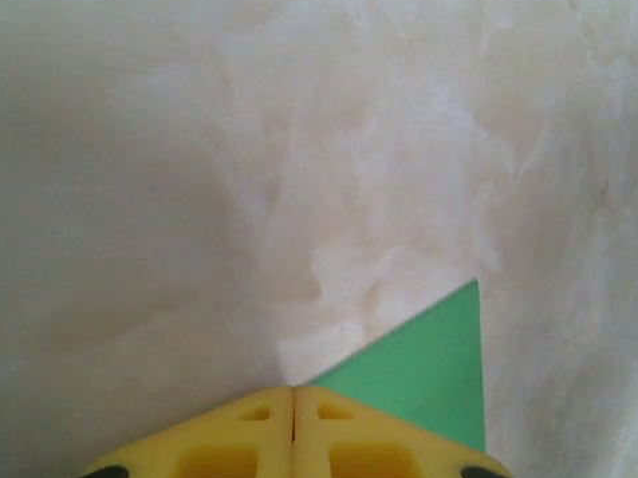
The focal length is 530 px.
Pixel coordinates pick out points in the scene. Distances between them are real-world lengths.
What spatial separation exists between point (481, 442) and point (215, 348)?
0.336ft

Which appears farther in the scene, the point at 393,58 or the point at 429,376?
the point at 429,376

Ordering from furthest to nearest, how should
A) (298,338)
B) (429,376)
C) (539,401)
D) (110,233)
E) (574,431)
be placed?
(574,431) > (539,401) > (429,376) > (298,338) > (110,233)

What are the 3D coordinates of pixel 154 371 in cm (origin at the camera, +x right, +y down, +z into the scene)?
(-2.5, 2.0, 7.8)

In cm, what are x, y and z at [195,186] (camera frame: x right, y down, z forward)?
(-1.9, -0.8, 7.9)

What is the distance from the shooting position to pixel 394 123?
0.363 ft

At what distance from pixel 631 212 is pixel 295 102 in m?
0.193

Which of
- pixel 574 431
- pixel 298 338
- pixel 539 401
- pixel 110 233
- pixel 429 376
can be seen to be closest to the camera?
pixel 110 233

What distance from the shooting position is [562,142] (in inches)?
6.72

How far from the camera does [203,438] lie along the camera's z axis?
7.2 cm

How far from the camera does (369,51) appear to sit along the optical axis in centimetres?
10.3

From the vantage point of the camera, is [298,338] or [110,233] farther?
[298,338]

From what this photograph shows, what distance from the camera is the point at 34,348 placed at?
6.5 cm

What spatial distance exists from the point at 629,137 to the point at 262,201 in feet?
0.614

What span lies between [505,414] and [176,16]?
0.479 feet

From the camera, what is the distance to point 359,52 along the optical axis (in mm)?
101

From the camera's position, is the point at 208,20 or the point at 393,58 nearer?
the point at 208,20

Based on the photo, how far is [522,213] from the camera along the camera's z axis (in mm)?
156

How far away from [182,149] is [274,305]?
32 millimetres

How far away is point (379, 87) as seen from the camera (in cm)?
10.6

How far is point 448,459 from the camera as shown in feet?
0.224

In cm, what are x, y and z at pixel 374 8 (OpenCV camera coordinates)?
(1.1, -4.5, 10.2)
